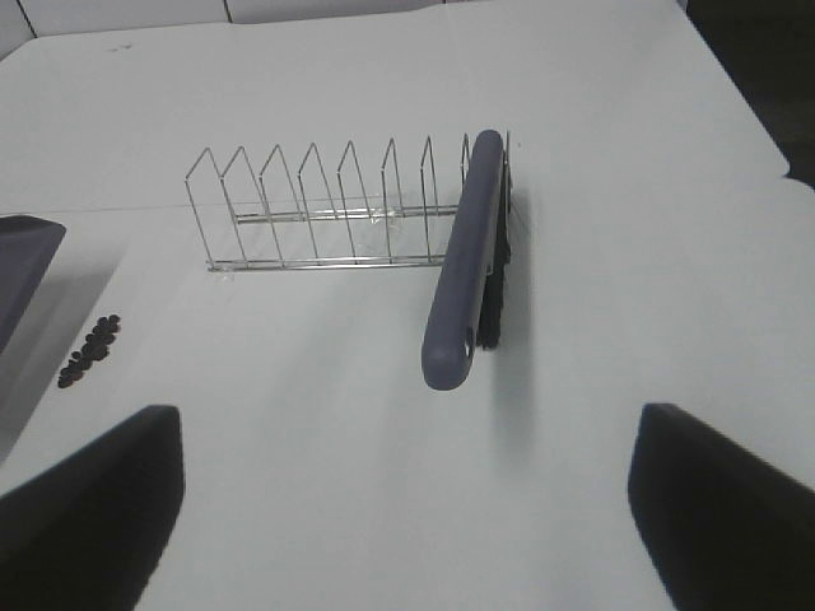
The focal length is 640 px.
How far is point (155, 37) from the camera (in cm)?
113.8
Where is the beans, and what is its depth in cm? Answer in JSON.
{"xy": [89, 350], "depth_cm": 56.5}
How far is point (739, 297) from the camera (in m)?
0.534
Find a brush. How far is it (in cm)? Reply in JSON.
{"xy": [461, 255], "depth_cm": 42.6}
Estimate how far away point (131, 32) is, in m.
1.167
